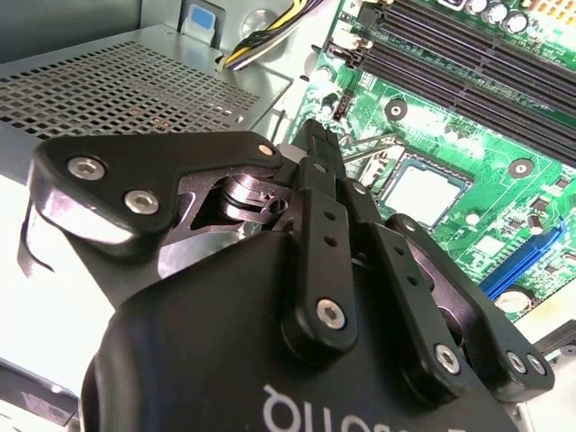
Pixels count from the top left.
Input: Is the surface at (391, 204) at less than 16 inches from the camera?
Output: yes
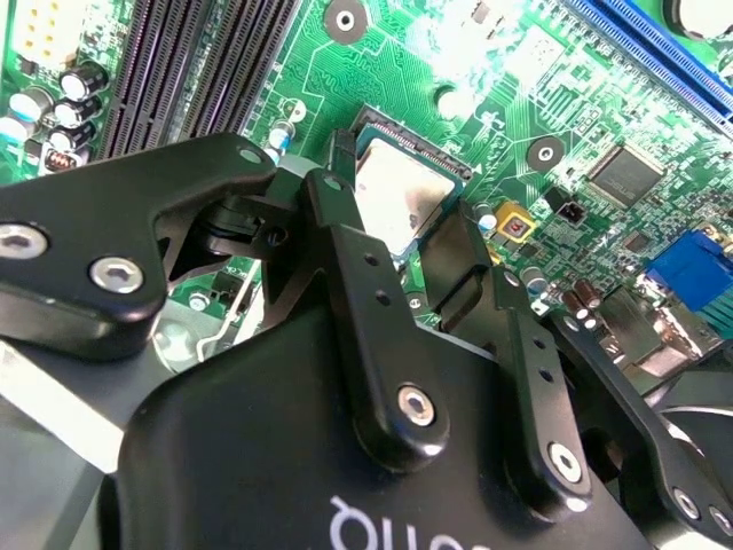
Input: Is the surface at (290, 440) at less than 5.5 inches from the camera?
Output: yes
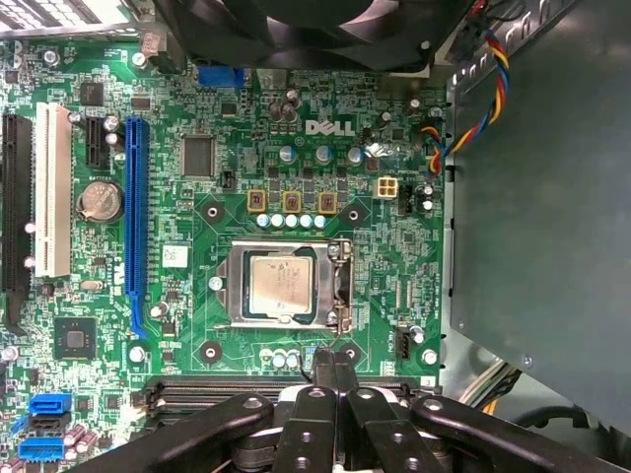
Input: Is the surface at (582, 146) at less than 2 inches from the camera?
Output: no
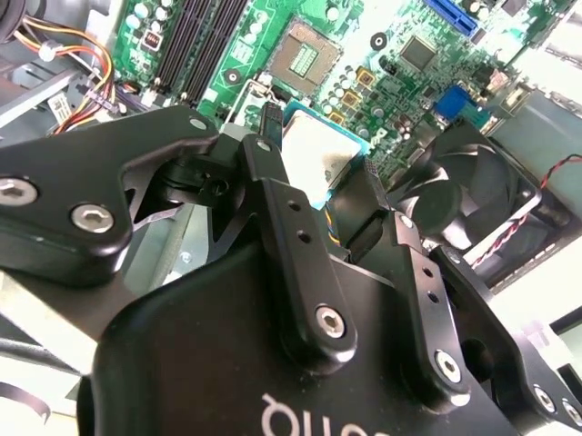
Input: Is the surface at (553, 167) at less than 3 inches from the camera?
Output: no
